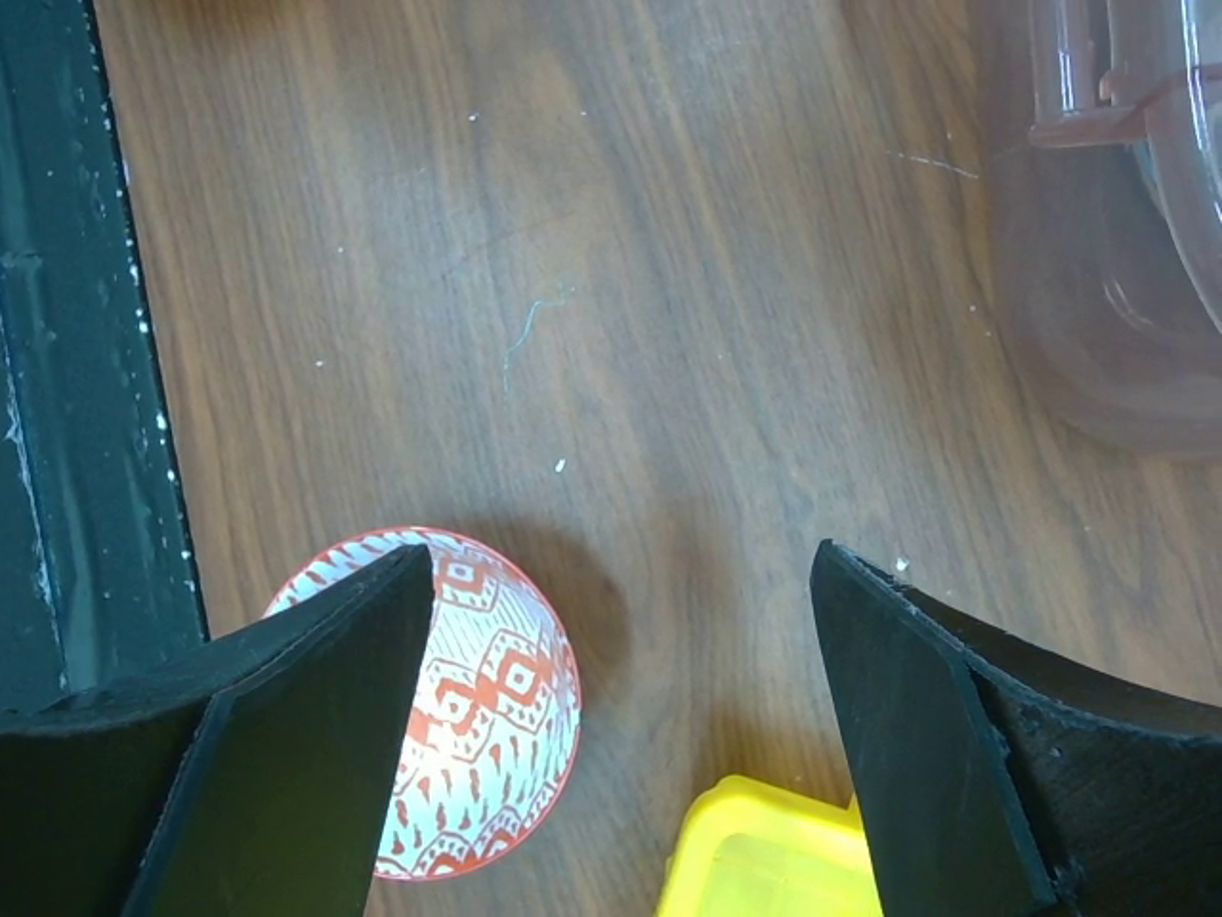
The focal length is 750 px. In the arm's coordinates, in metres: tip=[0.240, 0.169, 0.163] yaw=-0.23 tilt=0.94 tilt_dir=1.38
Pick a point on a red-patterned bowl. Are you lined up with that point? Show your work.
Red-patterned bowl: at (489, 746)
Spot straight below the gripper: (645, 537)
Offset right in the image ≈ -0.060 m
Offset up in the image ≈ -0.080 m
Image right, in the arm's axes = (cos(yaw), sin(yaw)) = (cos(-0.23), sin(-0.23)) = (0.974, -0.228)
Image up, in the arm's axes = (-sin(yaw), cos(yaw)) = (0.228, 0.974)
Move = offset right × image right + offset up × image up = -0.060 × (0.974, -0.228) + (-0.080) × (0.228, 0.974) = (-0.077, -0.064) m
Target = tip + move = (0.240, 0.169) + (-0.077, -0.064) = (0.163, 0.105) m
Distance to move = √((-0.077)² + (-0.064)²) = 0.100 m
Lined up (within 0.02 m)? 0.100 ≥ 0.02, so no
